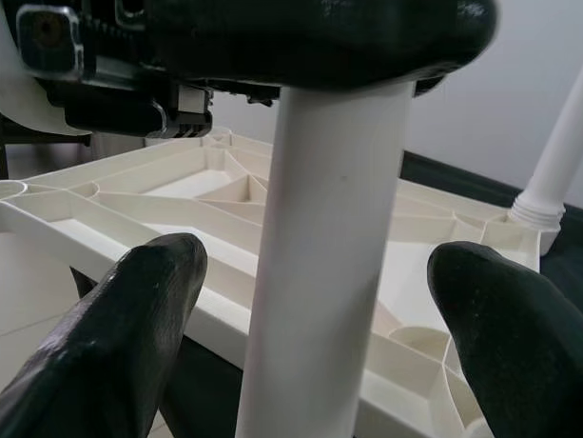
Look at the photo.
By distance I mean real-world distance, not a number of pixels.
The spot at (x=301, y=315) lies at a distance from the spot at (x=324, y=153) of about 3.7 cm.
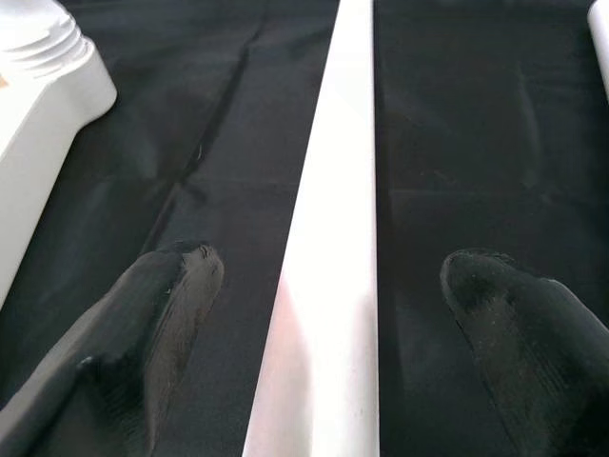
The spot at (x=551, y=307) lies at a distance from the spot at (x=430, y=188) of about 16.5 cm.
